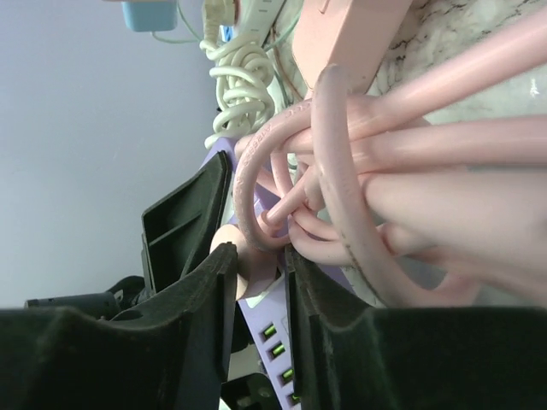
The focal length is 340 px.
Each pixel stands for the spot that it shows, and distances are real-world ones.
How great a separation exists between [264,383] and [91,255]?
601mm

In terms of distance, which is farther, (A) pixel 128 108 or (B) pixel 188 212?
(A) pixel 128 108

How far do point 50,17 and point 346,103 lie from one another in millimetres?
732

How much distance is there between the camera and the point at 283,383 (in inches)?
6.05

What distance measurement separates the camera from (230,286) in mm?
118

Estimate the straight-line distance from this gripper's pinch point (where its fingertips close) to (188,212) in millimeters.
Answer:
82

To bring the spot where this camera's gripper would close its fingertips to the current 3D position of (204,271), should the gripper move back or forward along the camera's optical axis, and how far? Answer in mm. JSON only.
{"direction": "back", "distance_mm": 42}

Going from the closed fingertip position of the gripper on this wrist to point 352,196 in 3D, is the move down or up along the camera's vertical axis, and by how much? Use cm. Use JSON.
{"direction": "up", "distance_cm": 2.2}

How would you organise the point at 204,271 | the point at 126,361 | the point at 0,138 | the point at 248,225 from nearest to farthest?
the point at 126,361 → the point at 204,271 → the point at 248,225 → the point at 0,138

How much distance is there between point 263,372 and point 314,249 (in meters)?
0.16

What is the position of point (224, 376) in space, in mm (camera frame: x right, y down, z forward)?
(-16, 53, 104)

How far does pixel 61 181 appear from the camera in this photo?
25.67 inches

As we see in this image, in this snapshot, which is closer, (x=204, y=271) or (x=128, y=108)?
(x=204, y=271)

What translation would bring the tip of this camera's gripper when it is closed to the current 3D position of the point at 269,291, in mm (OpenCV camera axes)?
(3, 22, 14)

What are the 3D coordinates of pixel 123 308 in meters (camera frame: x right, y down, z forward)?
(-0.118, 0.079, 0.259)

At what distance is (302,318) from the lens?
0.07 metres

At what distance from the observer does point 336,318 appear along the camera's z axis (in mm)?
69

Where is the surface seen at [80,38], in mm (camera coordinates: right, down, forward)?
(-365, -314, 621)

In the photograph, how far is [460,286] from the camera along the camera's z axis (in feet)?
0.33

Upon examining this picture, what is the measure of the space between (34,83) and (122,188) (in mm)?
242

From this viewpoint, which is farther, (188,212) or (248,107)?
(248,107)

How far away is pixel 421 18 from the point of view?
15.0 centimetres

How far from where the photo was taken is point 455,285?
0.331 ft

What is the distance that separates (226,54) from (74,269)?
0.60 meters

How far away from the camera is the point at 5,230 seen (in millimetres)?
635

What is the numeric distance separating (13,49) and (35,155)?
18.6 cm

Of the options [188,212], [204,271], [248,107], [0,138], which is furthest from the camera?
[0,138]
